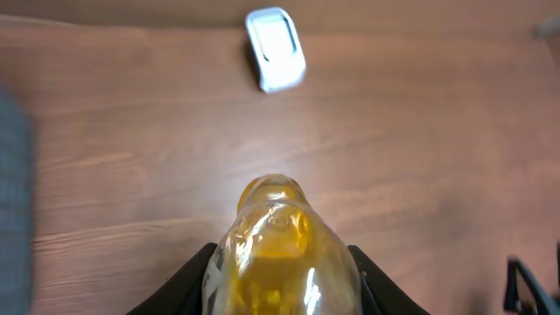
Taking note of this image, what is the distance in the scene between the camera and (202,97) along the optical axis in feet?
1.793

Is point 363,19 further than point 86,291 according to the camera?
Yes

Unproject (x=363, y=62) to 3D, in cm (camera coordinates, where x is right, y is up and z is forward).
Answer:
(19.4, 22.5, 66.7)

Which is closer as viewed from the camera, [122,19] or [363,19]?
[122,19]

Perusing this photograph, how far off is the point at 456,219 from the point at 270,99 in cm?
47.9

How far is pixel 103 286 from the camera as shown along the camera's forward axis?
42.7 cm

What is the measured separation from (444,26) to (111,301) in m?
0.923

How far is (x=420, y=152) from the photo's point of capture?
639mm

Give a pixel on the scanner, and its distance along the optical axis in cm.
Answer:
[276,50], 52.8 cm

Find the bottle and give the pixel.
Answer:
(279,245)

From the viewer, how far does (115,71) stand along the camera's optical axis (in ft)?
1.701

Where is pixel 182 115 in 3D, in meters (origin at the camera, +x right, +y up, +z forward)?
(-0.183, 0.080, 0.528)

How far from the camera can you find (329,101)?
2.018ft

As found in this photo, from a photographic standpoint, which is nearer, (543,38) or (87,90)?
(87,90)

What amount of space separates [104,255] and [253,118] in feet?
1.116

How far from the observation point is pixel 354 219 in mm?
558

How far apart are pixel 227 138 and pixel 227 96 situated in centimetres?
8.7

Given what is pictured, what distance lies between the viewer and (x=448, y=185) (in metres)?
0.635

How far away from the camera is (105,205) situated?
17.99 inches
